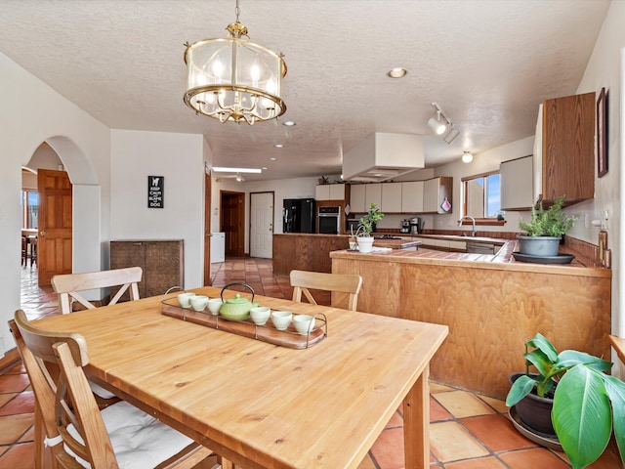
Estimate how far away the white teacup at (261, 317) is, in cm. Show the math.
Opposite edges: (249, 315), (270, 315)
True span ≈ 8.0 cm
Span in the image = 270 - 249 = 21 px
Focal length ≈ 330 px
Depth = focal length · true span / span in the image = 330 · 8.0 / 21 = 125.7 cm
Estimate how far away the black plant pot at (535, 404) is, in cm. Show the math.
Opposite edges: (511, 375), (555, 435)
True span ≈ 38.8 cm
Span in the image = √((555 - 511)² + (435 - 375)²) = 74 px
Depth = focal length · true span / span in the image = 330 · 38.8 / 74 = 173.0 cm
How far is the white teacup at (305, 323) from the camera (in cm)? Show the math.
Opposite edges: (293, 324), (315, 324)
True span ≈ 7.9 cm
Span in the image = 315 - 293 = 22 px
Depth = focal length · true span / span in the image = 330 · 7.9 / 22 = 118.5 cm
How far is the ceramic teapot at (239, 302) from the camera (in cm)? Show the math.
Opposite edges: (220, 305), (257, 305)
True span ≈ 15.4 cm
Span in the image = 257 - 220 = 37 px
Depth = focal length · true span / span in the image = 330 · 15.4 / 37 = 137.4 cm
